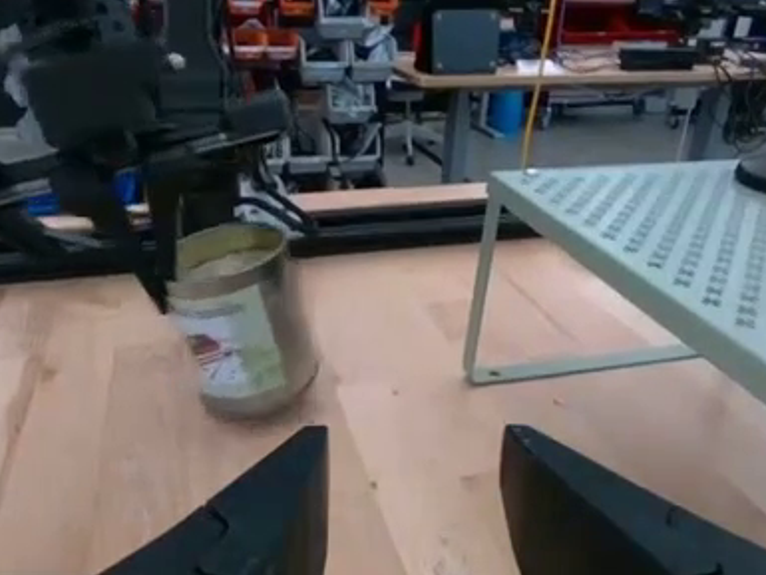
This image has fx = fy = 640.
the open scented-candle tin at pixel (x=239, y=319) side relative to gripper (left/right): left
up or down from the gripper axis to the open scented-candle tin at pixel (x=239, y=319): down
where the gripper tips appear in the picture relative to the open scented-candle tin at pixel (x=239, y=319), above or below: below
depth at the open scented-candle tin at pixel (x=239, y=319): 34.2 centimetres
